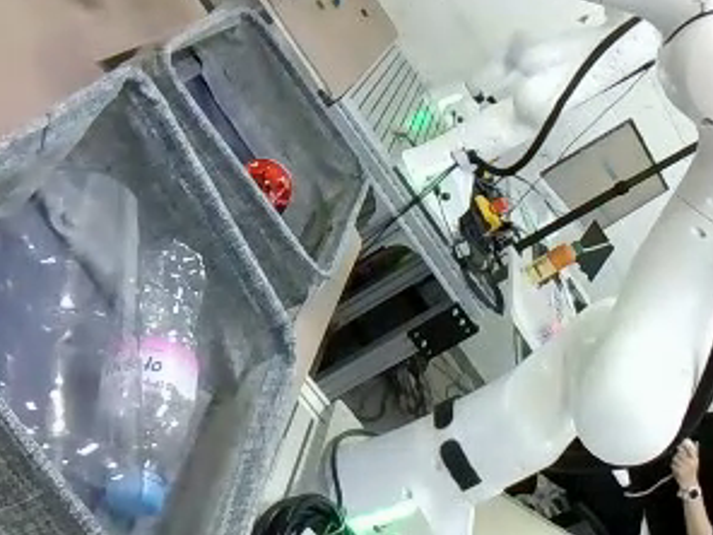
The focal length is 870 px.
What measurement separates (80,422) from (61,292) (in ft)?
0.288

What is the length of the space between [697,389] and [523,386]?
181 mm

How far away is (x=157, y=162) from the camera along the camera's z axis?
54.5 cm

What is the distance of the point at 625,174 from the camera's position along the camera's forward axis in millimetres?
2612

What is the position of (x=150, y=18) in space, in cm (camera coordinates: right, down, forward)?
(-20.7, -25.2, 83.9)

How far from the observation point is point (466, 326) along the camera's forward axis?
7.068 ft

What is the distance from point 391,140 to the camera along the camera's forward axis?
212.4 centimetres

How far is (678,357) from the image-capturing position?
76.6 centimetres

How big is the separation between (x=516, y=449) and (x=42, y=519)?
2.090ft

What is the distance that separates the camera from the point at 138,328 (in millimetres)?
558

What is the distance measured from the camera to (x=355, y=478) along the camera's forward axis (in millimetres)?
929

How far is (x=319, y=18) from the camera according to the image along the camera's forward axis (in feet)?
6.954

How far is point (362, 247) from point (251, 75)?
1.221m

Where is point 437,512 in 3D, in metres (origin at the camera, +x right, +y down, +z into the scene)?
(0.085, 0.259, 0.899)

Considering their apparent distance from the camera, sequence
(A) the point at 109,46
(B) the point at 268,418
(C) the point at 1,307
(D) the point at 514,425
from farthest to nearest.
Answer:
1. (D) the point at 514,425
2. (A) the point at 109,46
3. (B) the point at 268,418
4. (C) the point at 1,307

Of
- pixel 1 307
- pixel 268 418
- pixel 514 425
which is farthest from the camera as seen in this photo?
pixel 514 425

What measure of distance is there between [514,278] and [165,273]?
1.846 metres

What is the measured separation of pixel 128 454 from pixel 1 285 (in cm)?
12.4

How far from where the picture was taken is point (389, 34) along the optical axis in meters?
2.743

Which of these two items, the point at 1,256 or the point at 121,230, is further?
the point at 121,230

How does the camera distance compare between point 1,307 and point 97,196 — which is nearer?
point 1,307

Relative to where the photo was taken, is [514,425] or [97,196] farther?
[514,425]

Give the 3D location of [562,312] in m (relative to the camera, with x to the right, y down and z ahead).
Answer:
(0.624, 0.130, 2.598)
